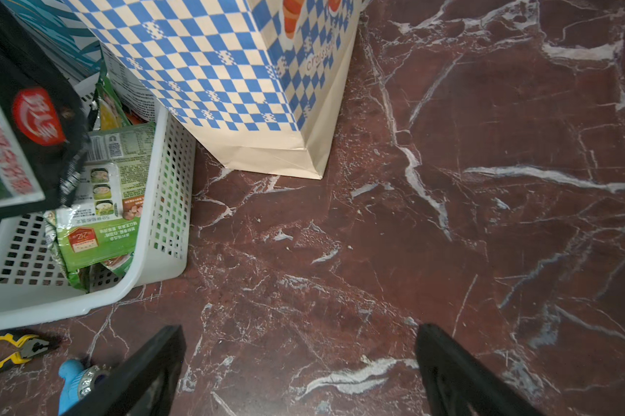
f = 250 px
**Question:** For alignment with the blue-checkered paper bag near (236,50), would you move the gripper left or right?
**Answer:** Left

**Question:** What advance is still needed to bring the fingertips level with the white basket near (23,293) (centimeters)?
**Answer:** 17 centimeters

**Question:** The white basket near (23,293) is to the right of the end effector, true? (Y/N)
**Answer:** N

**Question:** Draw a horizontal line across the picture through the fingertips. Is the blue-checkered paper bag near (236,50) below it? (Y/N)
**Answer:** N

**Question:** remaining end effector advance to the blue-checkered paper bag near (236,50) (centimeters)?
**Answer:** 13 centimeters

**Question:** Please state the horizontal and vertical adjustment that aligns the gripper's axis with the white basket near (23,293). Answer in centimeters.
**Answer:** Left by 37 centimeters, then down by 17 centimeters

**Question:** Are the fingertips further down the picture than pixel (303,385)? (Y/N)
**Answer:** N

